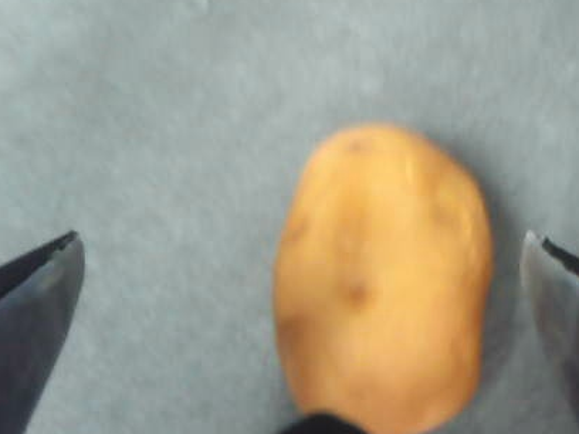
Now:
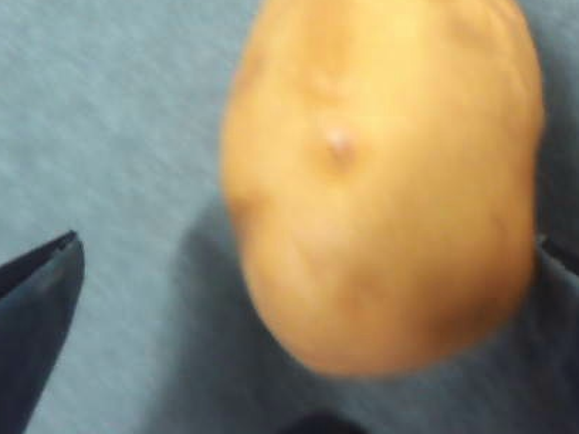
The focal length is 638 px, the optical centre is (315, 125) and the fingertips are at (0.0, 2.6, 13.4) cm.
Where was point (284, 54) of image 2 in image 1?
[323, 222]
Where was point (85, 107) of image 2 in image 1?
[156, 219]
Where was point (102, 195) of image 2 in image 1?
[167, 290]
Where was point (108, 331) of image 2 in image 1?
[165, 396]
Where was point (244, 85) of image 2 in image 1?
[294, 239]
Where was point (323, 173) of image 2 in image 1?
[345, 305]
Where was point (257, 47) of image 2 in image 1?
[304, 213]
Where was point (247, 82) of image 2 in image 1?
[297, 237]
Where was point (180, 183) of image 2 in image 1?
[227, 286]
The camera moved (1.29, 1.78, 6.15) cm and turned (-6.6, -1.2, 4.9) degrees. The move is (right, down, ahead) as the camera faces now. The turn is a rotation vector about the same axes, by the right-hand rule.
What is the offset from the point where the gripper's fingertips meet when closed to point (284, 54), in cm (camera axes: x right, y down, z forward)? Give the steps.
Same point in image 1: (323, 222)
Lens distortion: small
Without the rotation = (323, 222) rotated by (6.6, 1.2, -4.9) degrees = (341, 146)
Parallax in y = 146 - 54 = 92 px
Pixels from centre = 146 - 125 = 21 px
Depth = (focal length * move down - pixels from centre * move ahead) / parallax = (638 * 1.78 - 21 * 6.15) / 92 = (1135.64 - 129.15) / 92 = 1006.49 / 92 = 10.9 cm
Right of the camera = (x - centre x) * depth / focal length = (284 - 315) * 10.9 / 638 = -0.5 cm
Down from the camera = (y - centre y) * depth / focal length = (54 - 125) * 10.9 / 638 = -1.2 cm
Offset = (right, down, depth) - fingertips = (-0.5, -1.2, 10.9) - (0.0, 2.6, 13.4) = (-0.5, -3.8, -2.5) cm
Would the fingertips close on that exact spot? no
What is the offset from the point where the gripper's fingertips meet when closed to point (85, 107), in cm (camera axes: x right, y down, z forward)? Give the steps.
Same point in image 1: (156, 219)
Lens distortion: small
Without the rotation = (156, 219) rotated by (6.6, 1.2, -4.9) degrees = (177, 157)
Parallax in x = 177 - 85 = 92 px
Pixels from centre = 177 - 315 = -138 px
Depth = (focal length * move right - pixels from centre * move ahead) / parallax = (638 * 1.29 - (-138) * 6.15) / 92 = (823.02 - (-848.7)) / 92 = 1671.72 / 92 = 18.2 cm
Right of the camera = (x - centre x) * depth / focal length = (85 - 315) * 18.2 / 638 = -6.6 cm
Down from the camera = (y - centre y) * depth / focal length = (107 - 125) * 18.2 / 638 = -0.5 cm
Offset = (right, down, depth) - fingertips = (-6.6, -0.5, 18.2) - (0.0, 2.6, 13.4) = (-6.6, -3.1, 4.8) cm
Would the fingertips close on that exact spot? no
